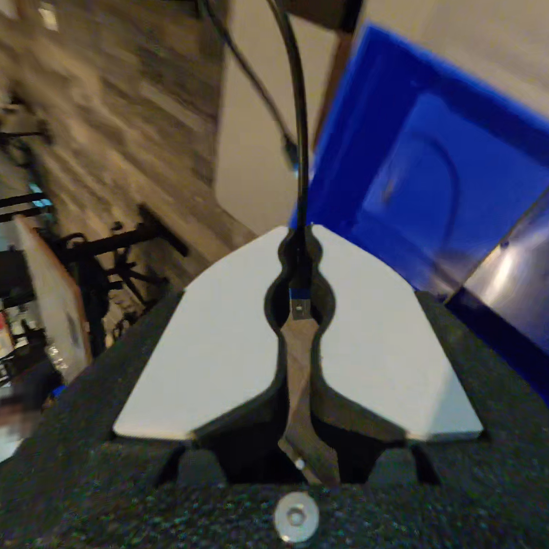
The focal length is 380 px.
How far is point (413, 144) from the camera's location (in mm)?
333

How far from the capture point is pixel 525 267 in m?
0.300

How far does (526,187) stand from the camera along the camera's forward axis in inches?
10.98

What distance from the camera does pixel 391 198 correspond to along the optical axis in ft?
1.206

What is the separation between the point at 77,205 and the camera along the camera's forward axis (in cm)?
361.5

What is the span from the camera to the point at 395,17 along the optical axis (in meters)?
0.304

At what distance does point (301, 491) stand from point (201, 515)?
0.045ft

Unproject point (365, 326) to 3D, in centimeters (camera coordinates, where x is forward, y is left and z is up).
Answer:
(8.5, -2.1, -1.1)

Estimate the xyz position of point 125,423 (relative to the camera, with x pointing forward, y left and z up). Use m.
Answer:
(0.068, 0.026, -0.025)

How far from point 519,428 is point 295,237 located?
8.0 centimetres

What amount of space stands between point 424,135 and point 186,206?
2038mm

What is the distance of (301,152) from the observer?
0.139 metres

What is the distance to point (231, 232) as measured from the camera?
78.68 inches

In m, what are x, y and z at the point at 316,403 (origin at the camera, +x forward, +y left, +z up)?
(0.076, -0.009, -0.026)

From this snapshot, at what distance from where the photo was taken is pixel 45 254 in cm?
202.8
